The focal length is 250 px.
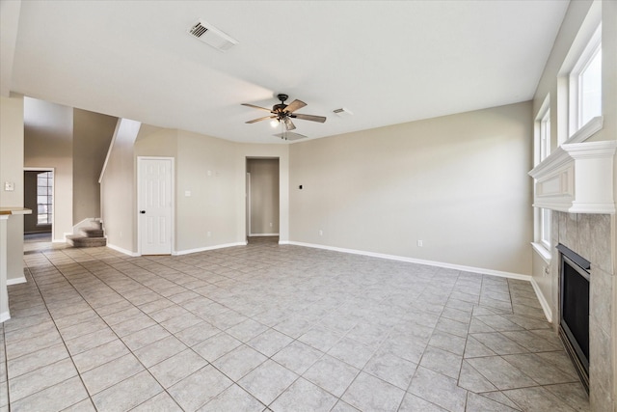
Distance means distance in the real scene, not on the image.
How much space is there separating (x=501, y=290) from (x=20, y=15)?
19.2 feet

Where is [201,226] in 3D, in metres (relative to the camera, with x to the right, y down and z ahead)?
(-2.55, 0.48, 5.84)

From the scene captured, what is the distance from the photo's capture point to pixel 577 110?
2.19 metres

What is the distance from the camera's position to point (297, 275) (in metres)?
4.00

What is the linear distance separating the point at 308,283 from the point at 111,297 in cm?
253

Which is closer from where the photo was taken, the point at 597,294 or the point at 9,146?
the point at 597,294

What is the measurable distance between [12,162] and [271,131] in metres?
4.07

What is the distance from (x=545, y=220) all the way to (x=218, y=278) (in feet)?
15.8

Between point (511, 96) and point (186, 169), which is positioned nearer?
point (511, 96)

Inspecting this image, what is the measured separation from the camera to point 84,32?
2.25 meters

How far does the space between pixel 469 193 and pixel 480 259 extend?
112 centimetres

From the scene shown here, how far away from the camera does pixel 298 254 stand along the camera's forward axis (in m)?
5.54

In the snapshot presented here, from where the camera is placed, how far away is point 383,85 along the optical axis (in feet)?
10.8

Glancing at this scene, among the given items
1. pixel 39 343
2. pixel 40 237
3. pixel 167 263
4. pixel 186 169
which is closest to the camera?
pixel 39 343

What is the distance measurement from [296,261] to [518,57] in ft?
14.1

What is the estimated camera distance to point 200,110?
13.8 ft

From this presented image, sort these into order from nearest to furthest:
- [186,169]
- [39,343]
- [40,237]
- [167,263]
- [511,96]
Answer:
1. [39,343]
2. [511,96]
3. [167,263]
4. [186,169]
5. [40,237]

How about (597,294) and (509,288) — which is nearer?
(597,294)

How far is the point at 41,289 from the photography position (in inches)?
132

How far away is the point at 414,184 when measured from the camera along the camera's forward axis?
4781 mm

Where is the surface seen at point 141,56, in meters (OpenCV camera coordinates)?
(-1.78, -1.59, 2.62)

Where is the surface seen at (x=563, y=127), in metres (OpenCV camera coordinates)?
(2.36, -0.72, 2.28)

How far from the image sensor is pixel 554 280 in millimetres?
2398
